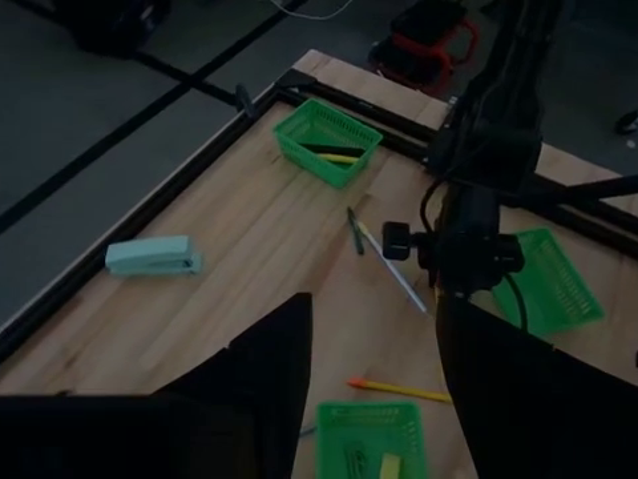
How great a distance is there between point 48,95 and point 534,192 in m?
2.198

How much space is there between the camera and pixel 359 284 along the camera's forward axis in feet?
2.020

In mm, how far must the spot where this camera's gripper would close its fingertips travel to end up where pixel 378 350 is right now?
473

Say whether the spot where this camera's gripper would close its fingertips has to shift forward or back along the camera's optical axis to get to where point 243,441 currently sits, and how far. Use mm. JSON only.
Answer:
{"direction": "back", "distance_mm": 56}

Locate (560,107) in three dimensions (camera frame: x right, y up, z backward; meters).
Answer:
(1.245, 0.683, -2.150)

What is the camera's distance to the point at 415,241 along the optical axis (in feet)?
1.802

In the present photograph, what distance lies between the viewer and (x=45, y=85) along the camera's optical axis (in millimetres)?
2102

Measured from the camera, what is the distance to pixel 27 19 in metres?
2.387

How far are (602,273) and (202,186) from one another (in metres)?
0.648

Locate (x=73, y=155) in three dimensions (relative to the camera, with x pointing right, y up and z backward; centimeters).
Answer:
(-103.3, 35.6, -186.5)

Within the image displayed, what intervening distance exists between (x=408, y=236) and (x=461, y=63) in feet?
6.441

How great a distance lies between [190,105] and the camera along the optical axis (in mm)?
2089

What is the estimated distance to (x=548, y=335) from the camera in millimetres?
582

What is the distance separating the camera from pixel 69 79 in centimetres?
214.0

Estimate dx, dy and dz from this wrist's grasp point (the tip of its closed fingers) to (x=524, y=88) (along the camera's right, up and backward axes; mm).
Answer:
(183, 166, -297)

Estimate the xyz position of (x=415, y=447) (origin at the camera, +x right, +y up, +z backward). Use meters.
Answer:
(0.105, -0.226, -0.459)

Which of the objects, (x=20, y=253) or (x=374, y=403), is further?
(x=20, y=253)

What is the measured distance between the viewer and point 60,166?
5.977 feet

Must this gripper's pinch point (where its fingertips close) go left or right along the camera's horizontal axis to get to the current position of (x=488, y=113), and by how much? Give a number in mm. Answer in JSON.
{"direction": "right", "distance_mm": 150}

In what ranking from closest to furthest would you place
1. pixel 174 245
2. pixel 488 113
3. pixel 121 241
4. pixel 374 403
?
pixel 488 113, pixel 374 403, pixel 174 245, pixel 121 241

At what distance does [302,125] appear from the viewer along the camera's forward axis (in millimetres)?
762

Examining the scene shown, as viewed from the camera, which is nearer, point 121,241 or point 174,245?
point 174,245

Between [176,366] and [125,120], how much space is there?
5.812ft

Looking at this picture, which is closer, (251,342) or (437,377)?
(251,342)

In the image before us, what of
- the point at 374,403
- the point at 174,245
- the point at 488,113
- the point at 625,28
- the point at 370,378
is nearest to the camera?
the point at 488,113

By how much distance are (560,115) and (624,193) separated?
1793 mm

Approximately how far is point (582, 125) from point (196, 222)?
7.009 ft
